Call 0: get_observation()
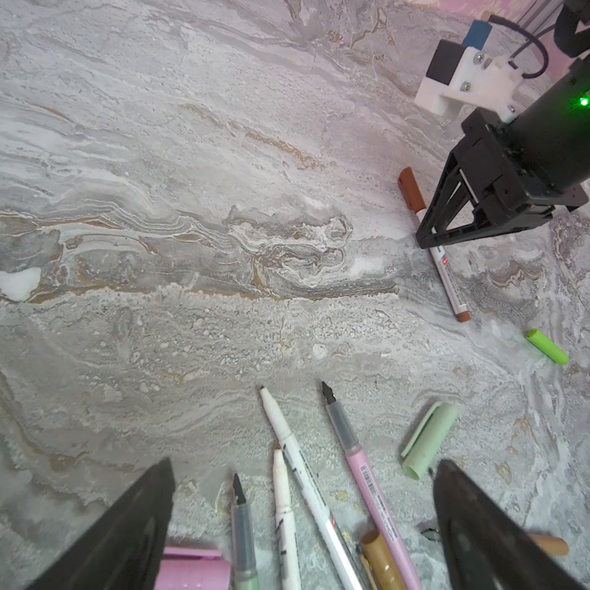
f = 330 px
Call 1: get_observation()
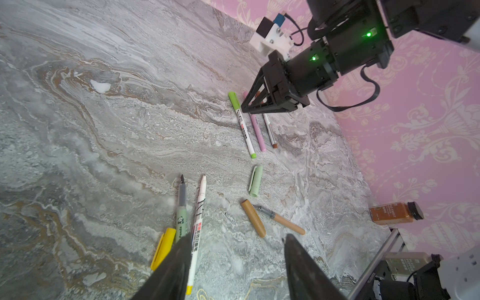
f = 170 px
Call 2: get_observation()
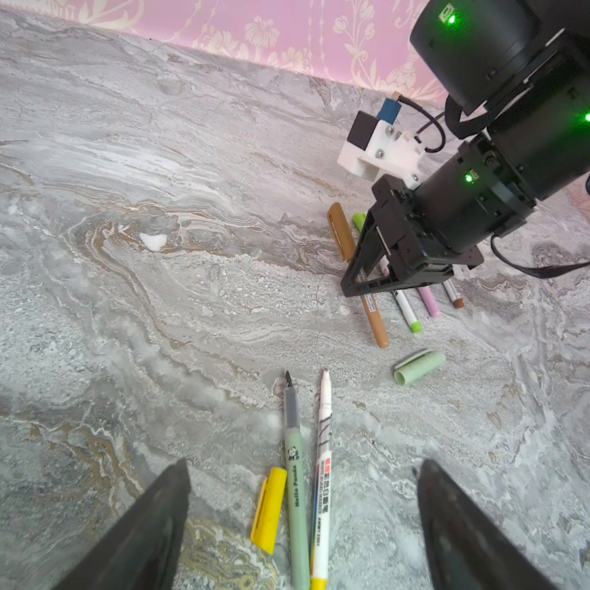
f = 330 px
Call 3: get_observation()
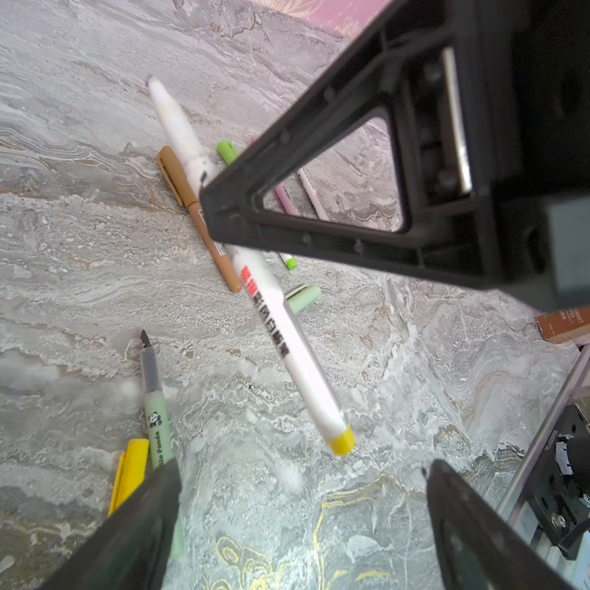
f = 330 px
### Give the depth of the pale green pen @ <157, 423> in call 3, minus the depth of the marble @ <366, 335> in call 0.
-5.0 centimetres

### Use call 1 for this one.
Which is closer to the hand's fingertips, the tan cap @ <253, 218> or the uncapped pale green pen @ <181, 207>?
The uncapped pale green pen

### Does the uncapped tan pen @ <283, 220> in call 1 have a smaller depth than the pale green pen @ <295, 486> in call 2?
No

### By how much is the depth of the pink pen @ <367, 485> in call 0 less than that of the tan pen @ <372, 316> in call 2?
10.7 centimetres

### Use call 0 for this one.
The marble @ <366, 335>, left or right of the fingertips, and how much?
Right 4.9 centimetres

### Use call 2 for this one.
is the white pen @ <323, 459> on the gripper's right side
Yes

